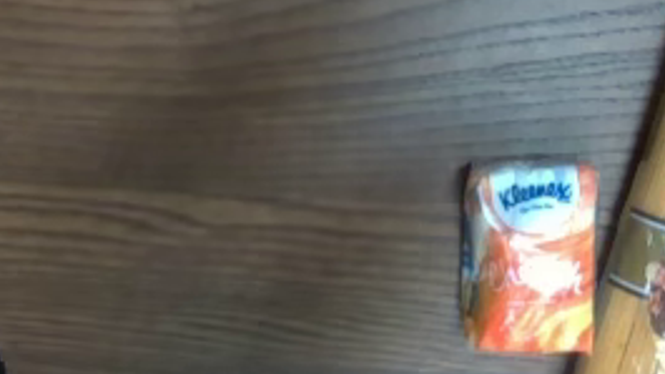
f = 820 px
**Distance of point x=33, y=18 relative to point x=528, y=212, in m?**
0.222 m

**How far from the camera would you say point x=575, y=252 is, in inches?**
12.5 in

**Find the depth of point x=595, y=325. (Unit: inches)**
13.1 in

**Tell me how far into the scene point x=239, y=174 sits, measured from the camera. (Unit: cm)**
35.6 cm

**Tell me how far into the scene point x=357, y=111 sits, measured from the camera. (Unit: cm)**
34.8 cm

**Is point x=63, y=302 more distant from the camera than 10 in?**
yes

